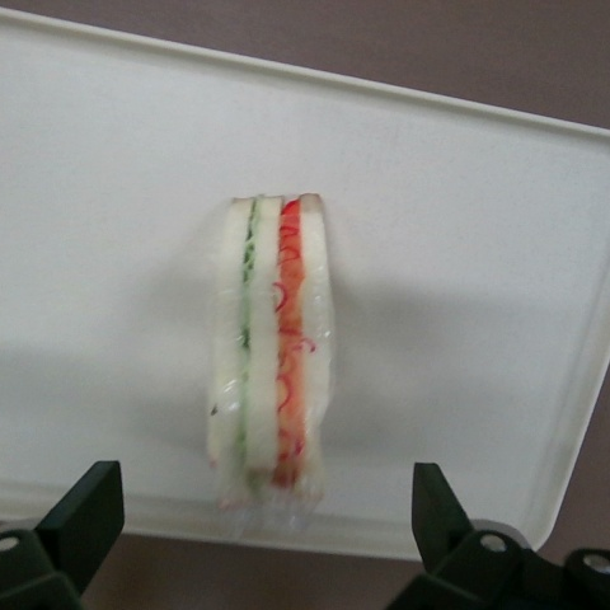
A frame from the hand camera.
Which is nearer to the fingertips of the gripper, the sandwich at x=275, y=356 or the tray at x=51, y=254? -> The sandwich.
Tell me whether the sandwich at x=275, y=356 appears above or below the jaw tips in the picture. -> Above.
